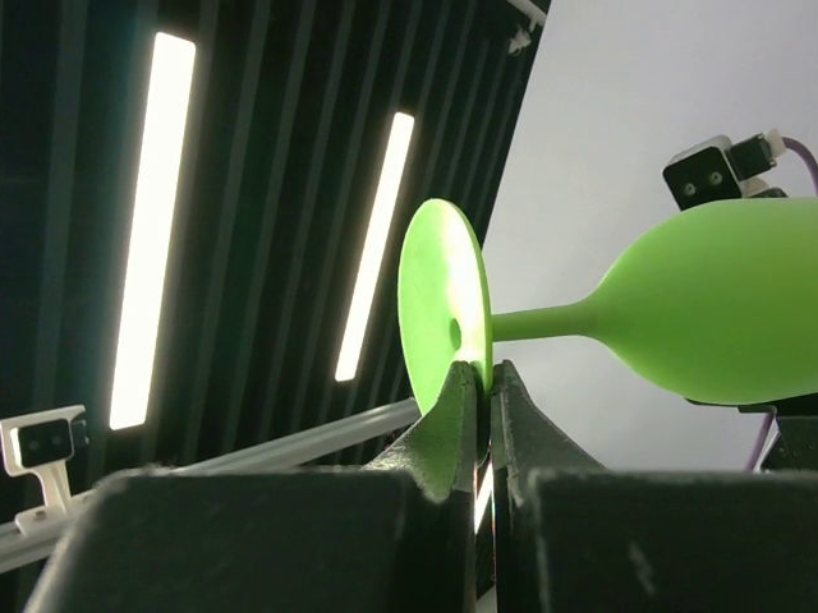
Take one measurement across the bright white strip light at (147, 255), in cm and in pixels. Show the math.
Physical size: about 115.0 cm
Endpoints: (125, 427), (176, 37)
Size in the image = sqrt((176 - 125)^2 + (427 - 37)^2) = 393 px
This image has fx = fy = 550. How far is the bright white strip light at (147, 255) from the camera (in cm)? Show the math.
Depth = focal length * physical size / size in the image = 550 * 115.0 / 393 = 160.9 cm
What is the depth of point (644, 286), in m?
0.152
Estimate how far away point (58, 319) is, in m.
1.509
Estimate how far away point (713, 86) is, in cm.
73.7
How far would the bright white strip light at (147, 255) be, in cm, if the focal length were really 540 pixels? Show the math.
Depth = focal length * physical size / size in the image = 540 * 115.0 / 393 = 158.0 cm
